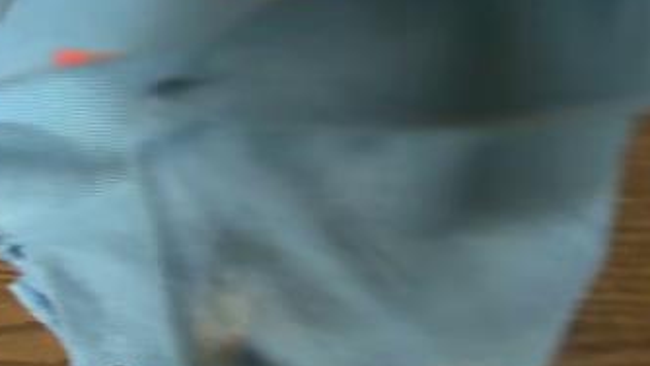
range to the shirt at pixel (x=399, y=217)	14.0 cm
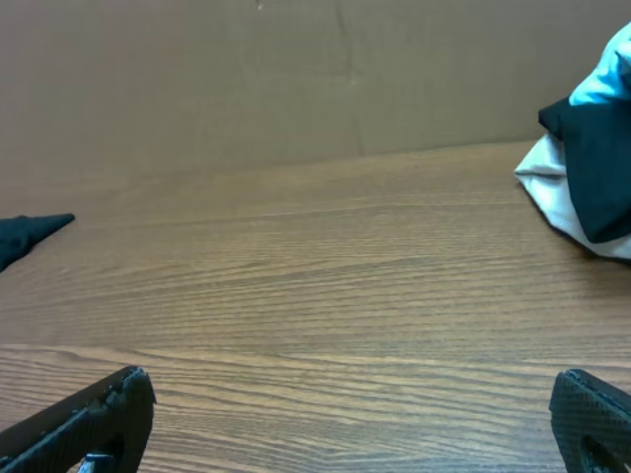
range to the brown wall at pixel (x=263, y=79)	59.6 cm
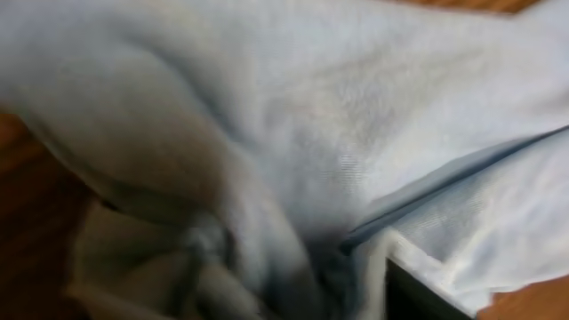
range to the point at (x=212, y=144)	9.4 cm
